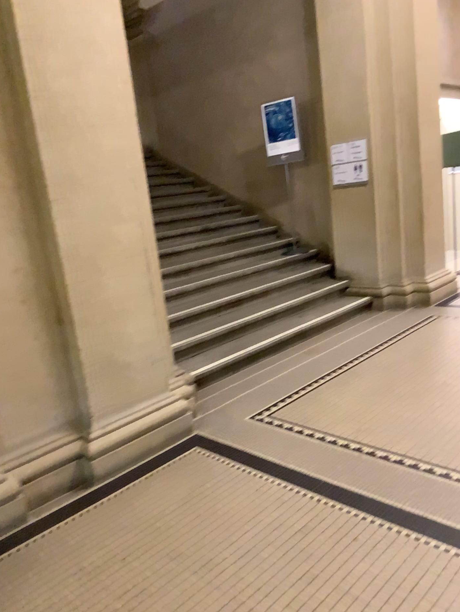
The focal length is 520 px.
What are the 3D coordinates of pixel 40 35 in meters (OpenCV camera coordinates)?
(-0.92, -1.32, 2.52)

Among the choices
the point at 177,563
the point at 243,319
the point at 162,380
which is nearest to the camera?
the point at 177,563

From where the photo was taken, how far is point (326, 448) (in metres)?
2.91

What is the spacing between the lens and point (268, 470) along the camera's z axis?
274 cm

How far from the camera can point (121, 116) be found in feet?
9.45

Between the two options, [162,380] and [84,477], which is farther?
[162,380]

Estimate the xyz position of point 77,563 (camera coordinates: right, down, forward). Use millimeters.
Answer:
(-647, 1093, 2209)

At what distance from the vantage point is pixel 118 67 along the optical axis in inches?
114

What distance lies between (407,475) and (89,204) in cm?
214

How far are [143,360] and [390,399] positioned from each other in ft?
5.35

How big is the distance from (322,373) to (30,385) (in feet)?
7.29

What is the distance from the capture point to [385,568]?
1.97 meters

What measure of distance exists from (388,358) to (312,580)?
253 cm

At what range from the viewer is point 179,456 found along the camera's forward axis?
9.83 feet

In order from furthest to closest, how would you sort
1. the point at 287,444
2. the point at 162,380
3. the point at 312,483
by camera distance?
the point at 162,380 > the point at 287,444 > the point at 312,483

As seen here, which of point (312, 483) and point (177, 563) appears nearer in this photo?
point (177, 563)

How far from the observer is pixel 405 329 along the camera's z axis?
4.92 metres

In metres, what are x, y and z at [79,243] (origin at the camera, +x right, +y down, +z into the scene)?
(-0.80, -0.33, 2.75)

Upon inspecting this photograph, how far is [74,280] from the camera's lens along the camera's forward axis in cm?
276

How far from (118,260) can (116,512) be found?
133 centimetres

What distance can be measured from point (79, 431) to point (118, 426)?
8.4 inches

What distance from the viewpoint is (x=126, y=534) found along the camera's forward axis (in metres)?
2.37

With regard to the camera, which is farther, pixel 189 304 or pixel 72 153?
pixel 189 304
